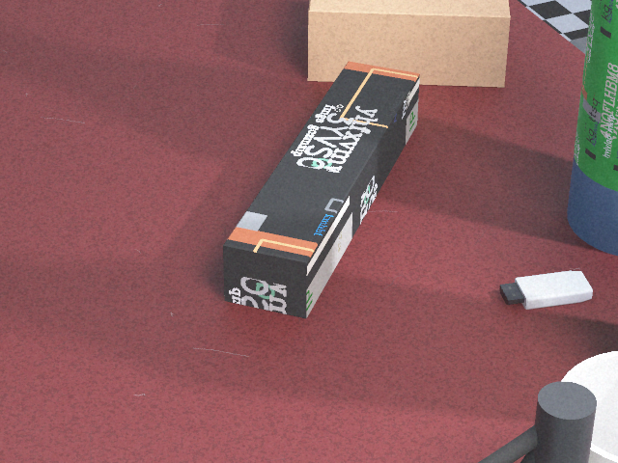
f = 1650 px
Q1. distance from camera to the box at pixel (321, 191)?
A1. 86.8 cm

Q2. distance from camera to the plug at pixel (547, 289)?
A2. 84.7 cm

Q3. distance from camera to point (110, 402)?
A3. 78.3 cm

Q4. distance from camera to point (71, 353)?
A4. 81.3 cm

Q5. distance from camera to point (403, 93)?
A5. 95.5 cm

